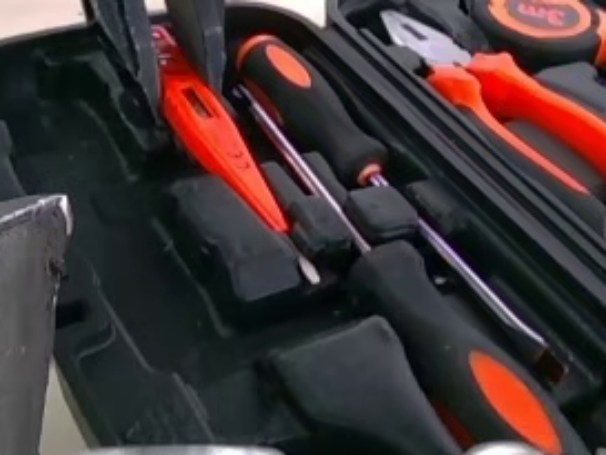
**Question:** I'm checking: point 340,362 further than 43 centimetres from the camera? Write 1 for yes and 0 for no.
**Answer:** 0

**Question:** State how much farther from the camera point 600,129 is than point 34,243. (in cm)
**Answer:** 21.6 centimetres.

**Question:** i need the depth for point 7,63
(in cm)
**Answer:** 29.3 centimetres.

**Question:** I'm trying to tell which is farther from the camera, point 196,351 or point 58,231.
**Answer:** Point 196,351.

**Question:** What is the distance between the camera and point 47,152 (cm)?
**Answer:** 28.3 centimetres.

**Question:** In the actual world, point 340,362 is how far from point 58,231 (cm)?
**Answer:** 12.4 centimetres.

